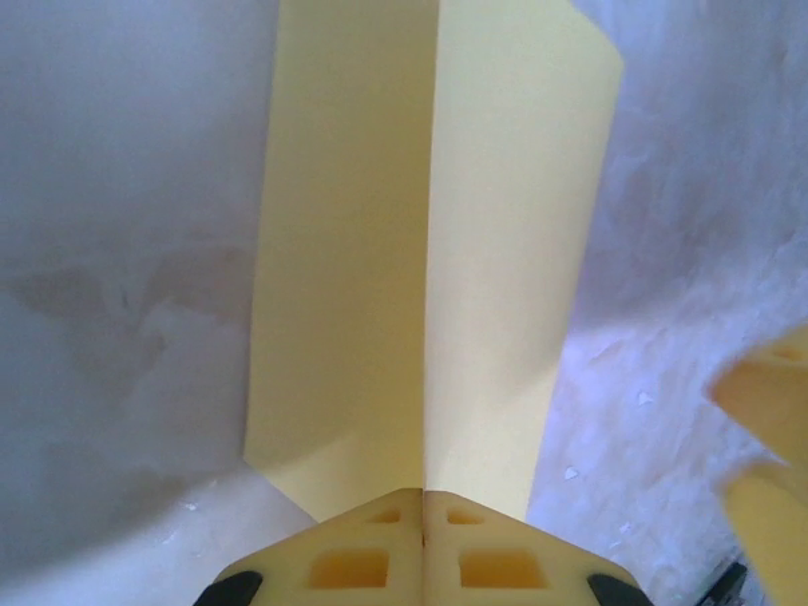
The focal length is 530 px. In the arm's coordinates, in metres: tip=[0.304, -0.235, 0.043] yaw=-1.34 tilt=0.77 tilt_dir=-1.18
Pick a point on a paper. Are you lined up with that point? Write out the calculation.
Paper: at (426, 217)
Going straight down, the gripper lands at: (344, 461)
Offset right in the picture ≈ 0.022 m
Offset up in the picture ≈ 0.048 m
Picture right, in the arm's axes = (cos(yaw), sin(yaw)) = (cos(-1.34), sin(-1.34)) = (0.229, -0.973)
Picture up, in the arm's axes = (-sin(yaw), cos(yaw)) = (0.973, 0.229)
Move = offset right × picture right + offset up × picture up = 0.022 × (0.229, -0.973) + 0.048 × (0.973, 0.229) = (0.052, -0.010) m
New position = tip + move = (0.304, -0.235) + (0.052, -0.010) = (0.356, -0.245) m
Length of the move = √(0.052² + (-0.010)²) = 0.053 m
Lined up (within 0.02 m)? 0.053 ≥ 0.02, so no
